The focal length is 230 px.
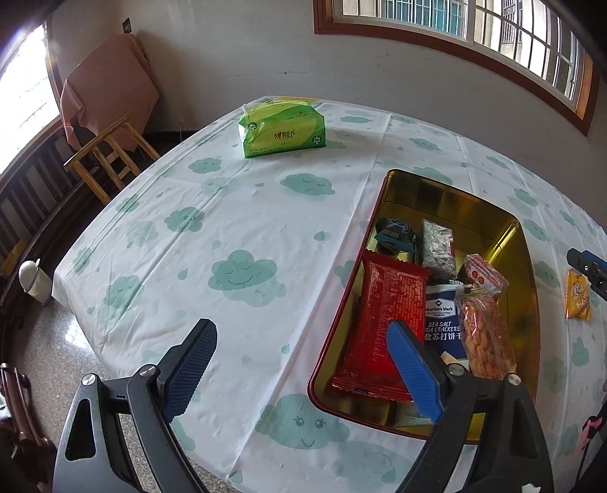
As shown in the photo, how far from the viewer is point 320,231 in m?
0.24

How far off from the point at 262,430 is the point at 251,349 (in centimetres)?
6.8

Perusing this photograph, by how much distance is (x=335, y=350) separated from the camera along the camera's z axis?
0.455 feet

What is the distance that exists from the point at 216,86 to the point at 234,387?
176.6 centimetres

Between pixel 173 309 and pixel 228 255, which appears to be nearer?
pixel 173 309

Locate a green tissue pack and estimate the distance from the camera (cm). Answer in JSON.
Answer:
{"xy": [283, 131], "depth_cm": 31.8}

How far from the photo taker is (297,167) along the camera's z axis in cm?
31.8

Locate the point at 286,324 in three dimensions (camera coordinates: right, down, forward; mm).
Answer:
(-13, 55, 187)

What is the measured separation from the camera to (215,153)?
0.37m

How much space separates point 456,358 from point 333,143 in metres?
0.36

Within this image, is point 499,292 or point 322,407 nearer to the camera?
point 322,407

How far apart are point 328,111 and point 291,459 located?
59.7 centimetres

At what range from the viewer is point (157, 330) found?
0.605ft

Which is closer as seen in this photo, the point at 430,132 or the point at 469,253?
the point at 469,253

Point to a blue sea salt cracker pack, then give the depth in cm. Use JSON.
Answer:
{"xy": [442, 322], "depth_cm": 15.1}

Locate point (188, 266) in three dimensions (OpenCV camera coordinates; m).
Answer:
(-0.120, 0.009, 0.227)

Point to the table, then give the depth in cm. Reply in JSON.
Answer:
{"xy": [243, 212], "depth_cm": 26.8}

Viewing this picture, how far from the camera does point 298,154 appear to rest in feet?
1.12

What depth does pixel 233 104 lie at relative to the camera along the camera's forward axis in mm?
1306

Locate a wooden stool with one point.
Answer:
[106,159]

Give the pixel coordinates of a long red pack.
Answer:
(384,321)

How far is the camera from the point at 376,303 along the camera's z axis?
0.15 metres
